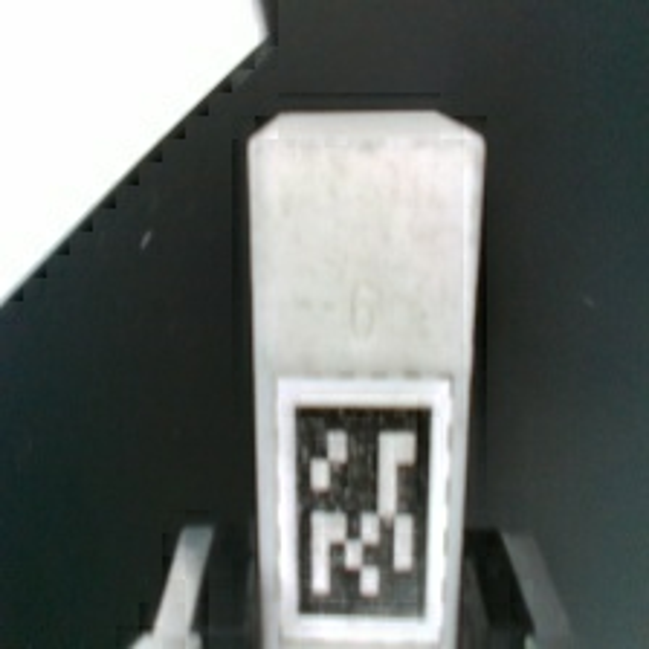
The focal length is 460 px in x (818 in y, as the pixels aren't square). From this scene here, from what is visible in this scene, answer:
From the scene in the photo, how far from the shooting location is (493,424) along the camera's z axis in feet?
0.314

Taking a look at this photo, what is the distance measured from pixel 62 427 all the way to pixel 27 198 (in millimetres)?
35

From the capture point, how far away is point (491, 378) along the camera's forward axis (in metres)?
0.094

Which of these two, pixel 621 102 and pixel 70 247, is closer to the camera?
pixel 621 102

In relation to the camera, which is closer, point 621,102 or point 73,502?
point 621,102

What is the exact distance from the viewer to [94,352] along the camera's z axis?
0.380ft

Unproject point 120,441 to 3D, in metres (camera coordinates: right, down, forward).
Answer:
(-0.054, 0.018, 0.119)

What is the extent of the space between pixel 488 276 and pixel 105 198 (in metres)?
0.086

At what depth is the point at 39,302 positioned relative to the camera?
117 mm

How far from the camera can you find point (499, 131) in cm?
8.6

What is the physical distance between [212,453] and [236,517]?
0.036 ft

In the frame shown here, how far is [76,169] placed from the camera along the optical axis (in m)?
0.108

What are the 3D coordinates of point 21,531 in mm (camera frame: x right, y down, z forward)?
(-89, 35, 133)

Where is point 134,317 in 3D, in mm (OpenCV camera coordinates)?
(-47, 0, 111)

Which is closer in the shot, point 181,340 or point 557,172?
point 557,172

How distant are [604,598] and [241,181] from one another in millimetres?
92

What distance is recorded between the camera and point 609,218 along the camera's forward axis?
0.084 meters

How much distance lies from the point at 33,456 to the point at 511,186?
128 millimetres

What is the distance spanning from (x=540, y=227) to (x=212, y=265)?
0.069 metres

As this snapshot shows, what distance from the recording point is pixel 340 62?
90mm

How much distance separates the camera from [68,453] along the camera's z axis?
0.124 meters
